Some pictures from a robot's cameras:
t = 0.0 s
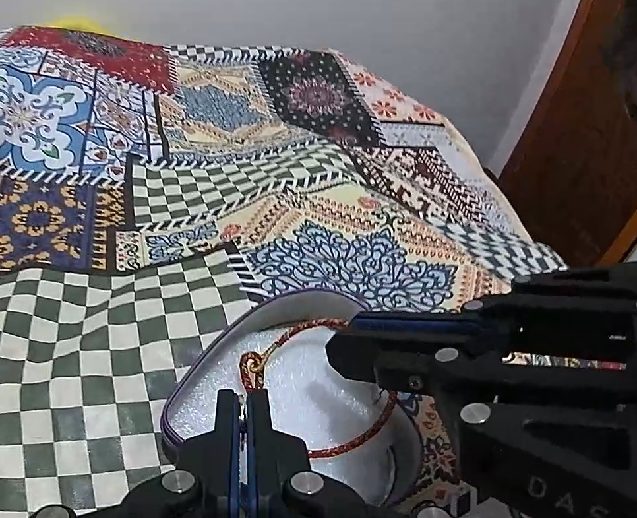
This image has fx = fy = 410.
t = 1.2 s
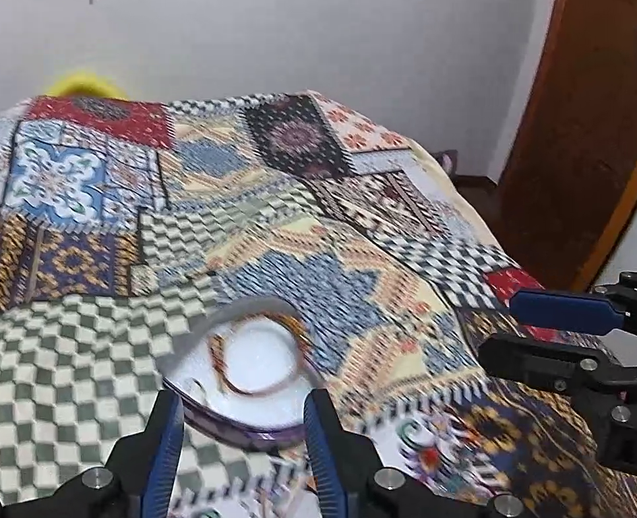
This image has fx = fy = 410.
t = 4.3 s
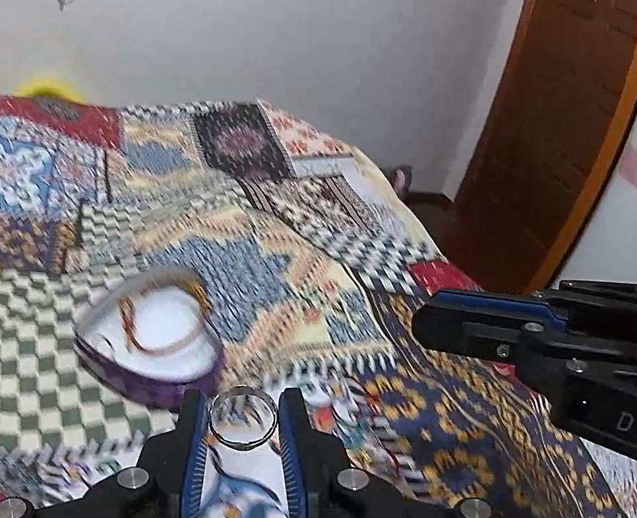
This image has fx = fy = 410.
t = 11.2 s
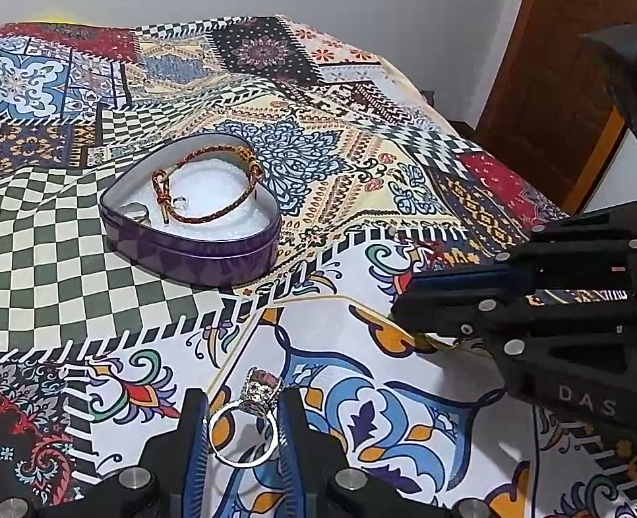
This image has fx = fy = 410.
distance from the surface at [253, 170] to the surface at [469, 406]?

about 165 millimetres

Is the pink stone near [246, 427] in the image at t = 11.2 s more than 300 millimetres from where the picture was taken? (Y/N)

N

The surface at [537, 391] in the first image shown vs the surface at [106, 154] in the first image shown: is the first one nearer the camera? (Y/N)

Y

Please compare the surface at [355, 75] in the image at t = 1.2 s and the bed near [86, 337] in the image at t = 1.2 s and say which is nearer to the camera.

the bed near [86, 337] in the image at t = 1.2 s

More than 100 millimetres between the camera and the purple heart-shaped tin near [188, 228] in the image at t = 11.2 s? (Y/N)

Y

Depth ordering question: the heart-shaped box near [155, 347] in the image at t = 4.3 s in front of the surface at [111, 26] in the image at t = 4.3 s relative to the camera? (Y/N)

Y

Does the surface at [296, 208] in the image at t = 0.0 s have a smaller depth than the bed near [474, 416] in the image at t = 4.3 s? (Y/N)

N

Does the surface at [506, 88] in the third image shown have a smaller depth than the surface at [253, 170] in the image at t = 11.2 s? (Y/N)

N

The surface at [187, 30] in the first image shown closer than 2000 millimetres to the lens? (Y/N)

Y

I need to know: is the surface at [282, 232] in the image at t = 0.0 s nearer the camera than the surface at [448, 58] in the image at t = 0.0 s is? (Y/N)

Y

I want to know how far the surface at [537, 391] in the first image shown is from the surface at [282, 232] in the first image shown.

about 196 millimetres

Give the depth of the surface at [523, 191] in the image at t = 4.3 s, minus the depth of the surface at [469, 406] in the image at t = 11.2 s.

1714 millimetres

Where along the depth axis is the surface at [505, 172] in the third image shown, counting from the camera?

about 1964 millimetres

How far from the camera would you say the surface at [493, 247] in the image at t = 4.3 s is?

about 2043 millimetres

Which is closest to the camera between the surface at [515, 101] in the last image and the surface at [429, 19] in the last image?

the surface at [429, 19] in the last image

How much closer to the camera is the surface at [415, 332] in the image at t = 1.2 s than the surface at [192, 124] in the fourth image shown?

44 millimetres

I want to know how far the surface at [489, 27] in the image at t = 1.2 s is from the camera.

about 1603 millimetres

